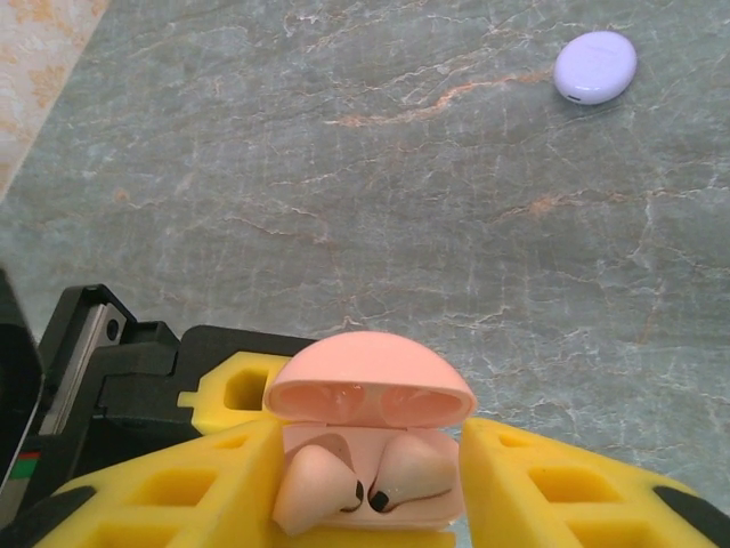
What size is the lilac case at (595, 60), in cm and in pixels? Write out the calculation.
Physical size ≈ 4.9 cm
Endpoints: (595, 31), (595, 104)
Size in the image = 104 − 31 = 73 px
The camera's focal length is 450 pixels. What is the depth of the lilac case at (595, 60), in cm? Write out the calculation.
Depth = focal length × physical size ÷ size in the image = 450 × 4.9 ÷ 73 = 30.2 cm
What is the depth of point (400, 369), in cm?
9.7
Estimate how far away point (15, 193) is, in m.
0.487
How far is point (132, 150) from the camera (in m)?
0.441
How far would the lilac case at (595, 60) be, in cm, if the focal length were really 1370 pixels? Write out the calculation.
Depth = focal length × physical size ÷ size in the image = 1370 × 4.9 ÷ 73 = 92.0 cm
